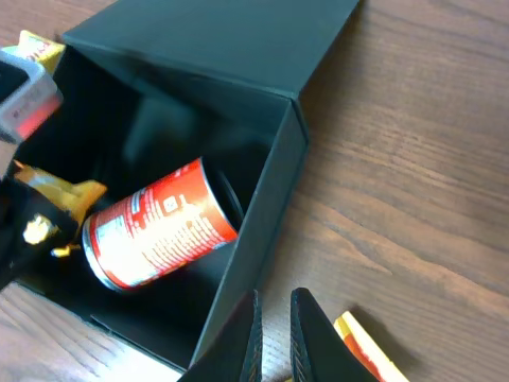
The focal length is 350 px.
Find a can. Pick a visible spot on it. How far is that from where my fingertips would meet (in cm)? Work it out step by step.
Where the fingertips would meet: at (270, 315), depth ≈ 9.5 cm
Can: at (176, 221), depth ≈ 23.2 cm
Forward = object depth − fingertip depth = 23.2 − 9.5 = 13.7 cm
Right of the fingertips ≈ -6.4 cm
Down from the fingertips ≈ -1.3 cm
Distance = √(forward² + right² + down²) = √(13.7² + (-6.4)² + (-1.3)²) = 15.2 cm
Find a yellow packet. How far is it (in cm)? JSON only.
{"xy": [37, 49], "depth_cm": 34.8}
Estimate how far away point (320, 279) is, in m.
0.272
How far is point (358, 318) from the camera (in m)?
0.260
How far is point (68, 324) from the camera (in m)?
0.308
